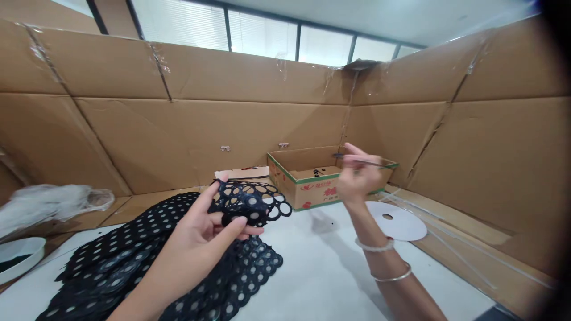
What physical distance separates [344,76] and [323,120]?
0.23m

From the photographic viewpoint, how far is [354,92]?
615 mm

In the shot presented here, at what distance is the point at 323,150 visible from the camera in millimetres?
740

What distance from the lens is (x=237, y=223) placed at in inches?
6.31

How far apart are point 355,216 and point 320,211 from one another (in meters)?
0.25

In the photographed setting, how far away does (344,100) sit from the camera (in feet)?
2.09

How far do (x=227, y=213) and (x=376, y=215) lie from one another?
498mm

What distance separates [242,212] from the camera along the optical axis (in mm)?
174

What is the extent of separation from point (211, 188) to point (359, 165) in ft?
0.72

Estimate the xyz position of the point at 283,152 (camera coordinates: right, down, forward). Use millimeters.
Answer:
(21, -33, 669)

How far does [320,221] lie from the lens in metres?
0.44

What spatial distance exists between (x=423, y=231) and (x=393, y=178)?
225 mm

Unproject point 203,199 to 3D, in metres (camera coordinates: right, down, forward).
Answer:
(-0.086, 0.062, 0.161)

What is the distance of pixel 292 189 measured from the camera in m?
0.45

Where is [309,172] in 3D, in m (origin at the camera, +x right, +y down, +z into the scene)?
(0.155, 0.094, 0.732)

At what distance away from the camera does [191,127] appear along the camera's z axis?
0.50m

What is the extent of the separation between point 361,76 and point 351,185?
25.15 inches

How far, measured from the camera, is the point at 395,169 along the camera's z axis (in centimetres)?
52.5
